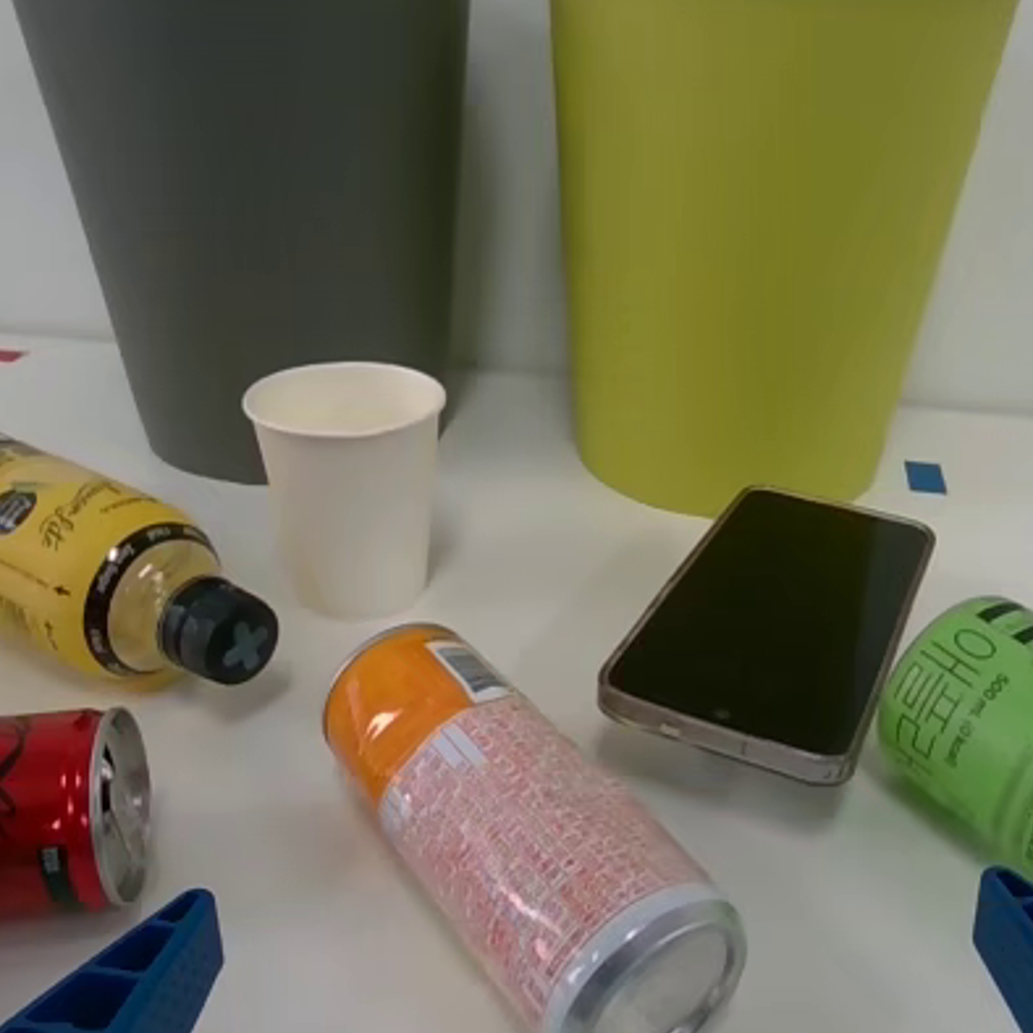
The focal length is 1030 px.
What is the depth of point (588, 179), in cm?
43.1
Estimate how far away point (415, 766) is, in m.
0.266
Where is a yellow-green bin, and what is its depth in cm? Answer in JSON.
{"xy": [759, 208], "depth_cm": 39.9}
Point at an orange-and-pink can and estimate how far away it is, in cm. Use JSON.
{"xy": [575, 903], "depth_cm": 22.2}
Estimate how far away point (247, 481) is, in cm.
49.6
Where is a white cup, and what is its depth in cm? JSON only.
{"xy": [352, 470], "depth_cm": 35.4}
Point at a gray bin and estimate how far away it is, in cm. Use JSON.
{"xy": [237, 155], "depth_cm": 40.7}
